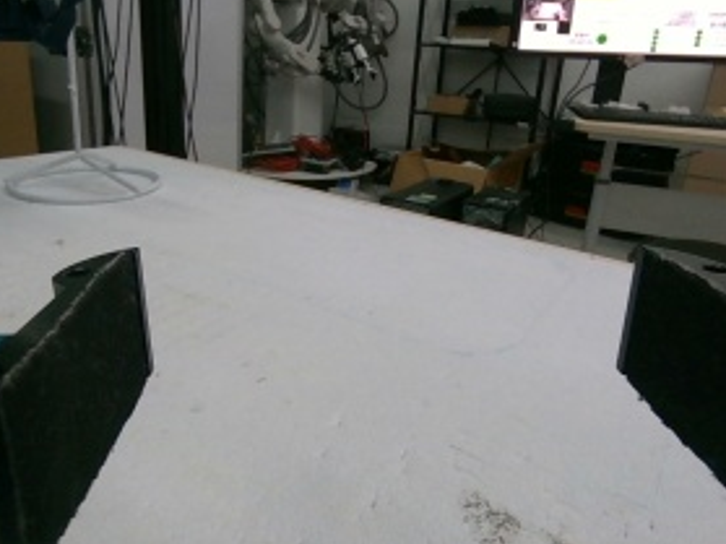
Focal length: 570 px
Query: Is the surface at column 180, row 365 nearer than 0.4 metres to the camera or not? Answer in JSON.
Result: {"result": true}
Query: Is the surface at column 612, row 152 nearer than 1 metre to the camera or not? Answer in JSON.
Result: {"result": false}
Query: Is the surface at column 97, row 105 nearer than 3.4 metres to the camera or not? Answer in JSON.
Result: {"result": true}
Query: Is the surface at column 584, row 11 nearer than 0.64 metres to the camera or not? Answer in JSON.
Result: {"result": false}
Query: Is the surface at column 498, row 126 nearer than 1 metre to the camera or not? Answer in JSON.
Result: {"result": false}
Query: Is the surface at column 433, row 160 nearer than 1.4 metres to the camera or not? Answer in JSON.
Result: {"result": false}
